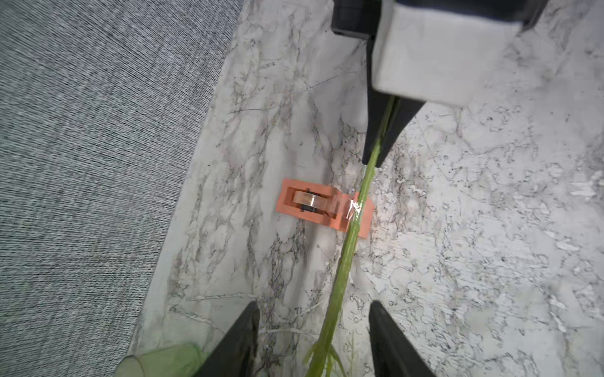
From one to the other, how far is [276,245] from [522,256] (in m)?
0.280

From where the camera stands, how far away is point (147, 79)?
43.1cm

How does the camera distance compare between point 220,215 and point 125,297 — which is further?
point 125,297

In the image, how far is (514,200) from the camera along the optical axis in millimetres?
216

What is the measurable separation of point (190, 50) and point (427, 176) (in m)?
0.547

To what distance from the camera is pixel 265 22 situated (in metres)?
0.466

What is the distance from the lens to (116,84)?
0.394 meters

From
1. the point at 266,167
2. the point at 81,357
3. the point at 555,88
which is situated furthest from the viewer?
the point at 81,357

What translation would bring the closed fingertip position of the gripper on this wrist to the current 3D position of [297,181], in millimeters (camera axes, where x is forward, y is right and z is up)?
(171, -14, 63)

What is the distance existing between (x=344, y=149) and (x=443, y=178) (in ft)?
0.425

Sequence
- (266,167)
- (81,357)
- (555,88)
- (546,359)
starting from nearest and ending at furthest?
(546,359) < (555,88) < (266,167) < (81,357)

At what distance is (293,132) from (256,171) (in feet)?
0.299

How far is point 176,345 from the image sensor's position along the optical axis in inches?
12.58

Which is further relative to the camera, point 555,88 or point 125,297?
point 125,297

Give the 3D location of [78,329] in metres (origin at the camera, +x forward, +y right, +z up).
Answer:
(0.385, -0.422, -0.234)

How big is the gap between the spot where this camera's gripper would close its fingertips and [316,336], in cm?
20.5

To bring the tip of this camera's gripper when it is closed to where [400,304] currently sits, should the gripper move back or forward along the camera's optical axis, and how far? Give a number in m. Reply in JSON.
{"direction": "forward", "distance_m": 0.139}

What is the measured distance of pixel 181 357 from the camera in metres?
0.301

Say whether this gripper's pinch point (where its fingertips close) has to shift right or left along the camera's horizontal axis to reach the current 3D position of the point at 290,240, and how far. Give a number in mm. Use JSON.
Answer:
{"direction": "left", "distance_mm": 27}

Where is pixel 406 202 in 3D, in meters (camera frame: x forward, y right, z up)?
(0.258, 0.119, -0.011)

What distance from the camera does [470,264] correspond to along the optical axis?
21.8cm

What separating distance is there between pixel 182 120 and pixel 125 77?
0.371 feet

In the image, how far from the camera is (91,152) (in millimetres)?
377

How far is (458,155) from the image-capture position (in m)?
0.247

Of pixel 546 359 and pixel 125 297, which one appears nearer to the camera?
pixel 546 359

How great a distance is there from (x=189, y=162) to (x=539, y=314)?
21.94 inches

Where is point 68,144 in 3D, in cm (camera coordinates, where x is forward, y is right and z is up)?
(35.3, -40.3, 7.6)
